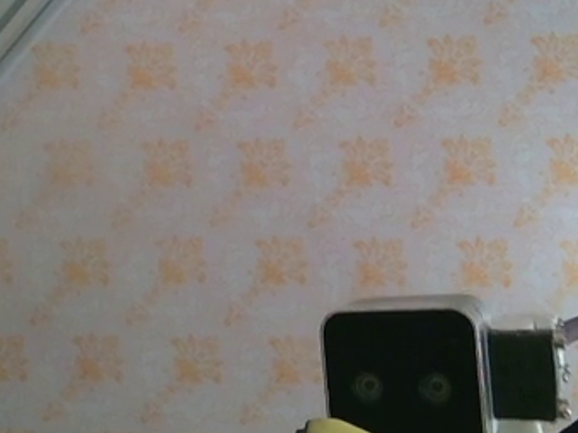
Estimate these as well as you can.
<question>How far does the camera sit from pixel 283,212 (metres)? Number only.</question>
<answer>0.628</answer>
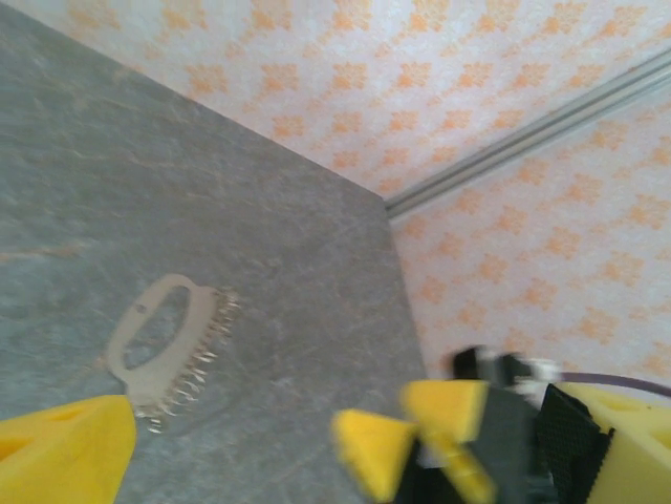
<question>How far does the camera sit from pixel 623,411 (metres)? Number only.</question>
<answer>0.076</answer>
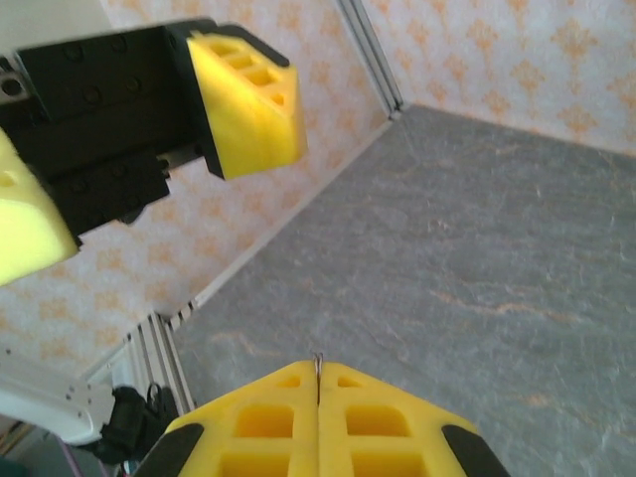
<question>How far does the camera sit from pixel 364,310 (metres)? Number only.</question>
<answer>0.582</answer>
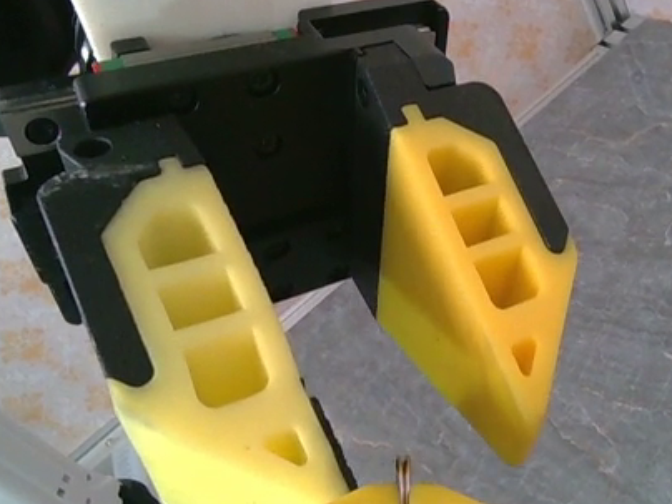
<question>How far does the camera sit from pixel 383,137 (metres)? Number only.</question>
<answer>0.129</answer>
